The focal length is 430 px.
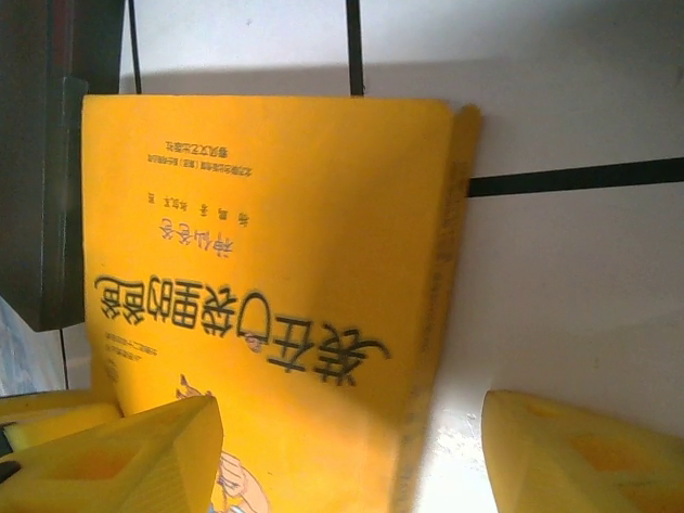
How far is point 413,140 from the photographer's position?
0.085 meters

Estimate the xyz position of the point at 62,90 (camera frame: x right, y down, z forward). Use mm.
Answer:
(-104, -62, 158)

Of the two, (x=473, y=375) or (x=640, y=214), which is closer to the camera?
(x=640, y=214)

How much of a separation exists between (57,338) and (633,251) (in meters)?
0.265

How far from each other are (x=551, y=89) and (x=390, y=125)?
0.099 ft

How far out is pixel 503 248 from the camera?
88mm

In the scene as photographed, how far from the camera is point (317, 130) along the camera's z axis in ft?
0.318

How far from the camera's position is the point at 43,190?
0.169 metres

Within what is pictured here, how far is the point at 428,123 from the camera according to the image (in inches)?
3.25

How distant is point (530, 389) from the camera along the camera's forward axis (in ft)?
0.285

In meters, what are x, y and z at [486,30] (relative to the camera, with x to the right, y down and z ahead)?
(0.029, -0.045, 0.085)

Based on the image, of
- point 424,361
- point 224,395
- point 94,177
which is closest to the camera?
point 424,361

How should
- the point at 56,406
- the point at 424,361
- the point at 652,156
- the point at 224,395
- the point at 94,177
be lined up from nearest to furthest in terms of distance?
the point at 652,156, the point at 424,361, the point at 224,395, the point at 94,177, the point at 56,406

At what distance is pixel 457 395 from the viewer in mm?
97

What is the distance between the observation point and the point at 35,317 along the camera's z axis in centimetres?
18.3

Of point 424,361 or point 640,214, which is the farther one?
point 424,361

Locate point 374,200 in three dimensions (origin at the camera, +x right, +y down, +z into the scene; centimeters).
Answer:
(0.7, -1.2, 9.1)

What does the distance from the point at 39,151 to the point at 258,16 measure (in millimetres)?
109

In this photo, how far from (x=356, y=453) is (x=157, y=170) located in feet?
0.320

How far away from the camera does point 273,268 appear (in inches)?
4.30

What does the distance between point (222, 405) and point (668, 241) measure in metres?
0.116
